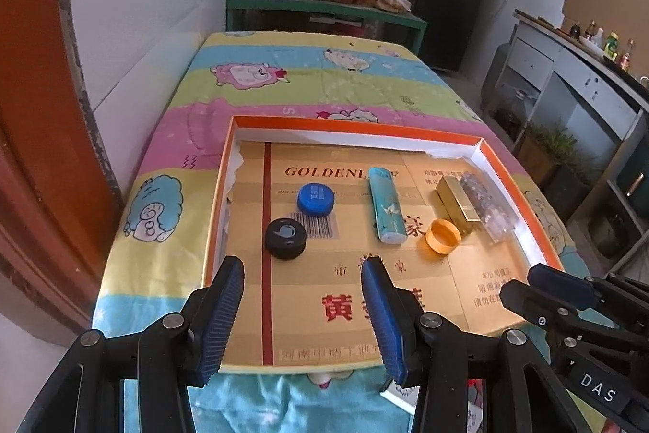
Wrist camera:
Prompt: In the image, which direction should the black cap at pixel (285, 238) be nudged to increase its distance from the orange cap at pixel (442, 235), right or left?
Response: Left

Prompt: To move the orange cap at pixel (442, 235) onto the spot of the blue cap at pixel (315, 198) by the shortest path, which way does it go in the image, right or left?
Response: Left

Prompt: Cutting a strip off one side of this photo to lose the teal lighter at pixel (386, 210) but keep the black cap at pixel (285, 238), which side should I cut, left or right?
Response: Right

